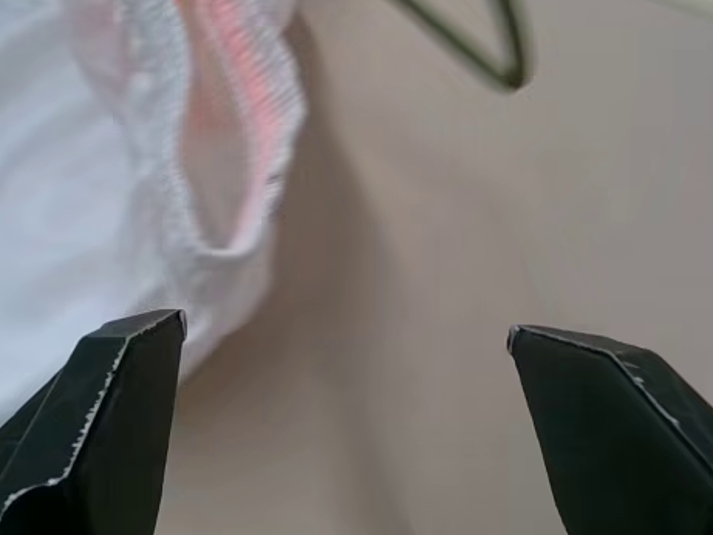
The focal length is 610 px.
Camera-to-point at 571,498 range?
=> about 84 mm
Which has the larger depth value, the point at 147,368 or the point at 19,330?
=> the point at 19,330
Which is the far one, the point at 356,492 or the point at 112,262?
=> the point at 112,262
How far would I have to move to get from the point at 568,518 to the point at 571,498 in a straight line?
=> about 3 mm
Where along the depth axis is the point at 359,177, counting from the camera?
=> about 246 mm
Tell me the distance from the viewpoint to the point at 568,518.
=> about 85 mm
